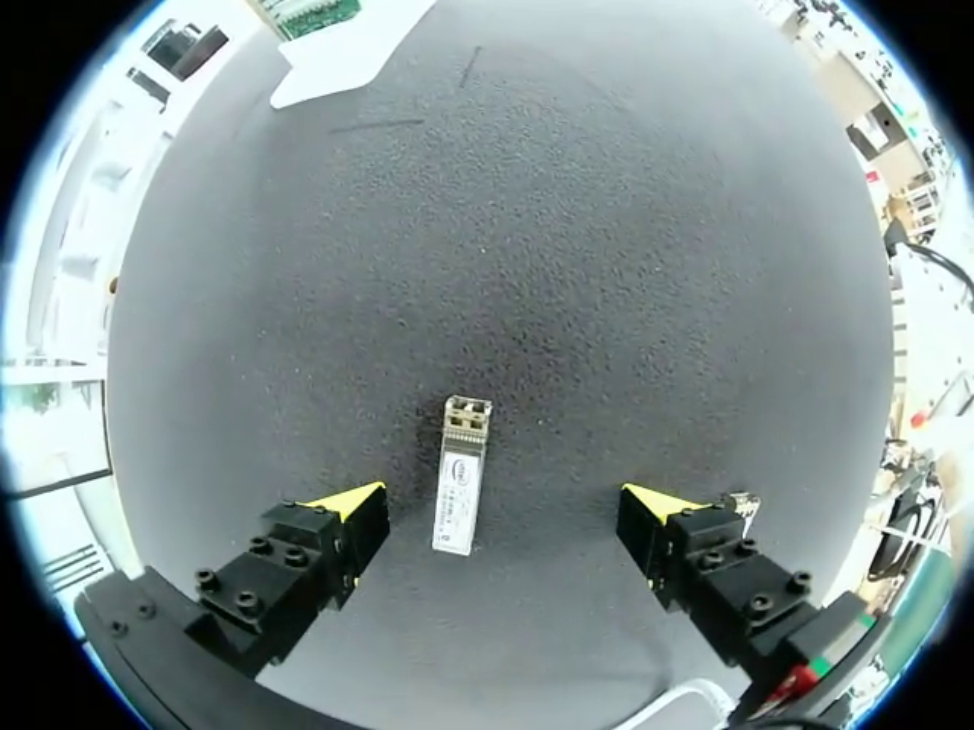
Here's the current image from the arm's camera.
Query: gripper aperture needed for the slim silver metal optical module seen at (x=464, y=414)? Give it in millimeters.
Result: 14 mm
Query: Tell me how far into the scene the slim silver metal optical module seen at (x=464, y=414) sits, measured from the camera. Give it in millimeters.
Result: 97 mm
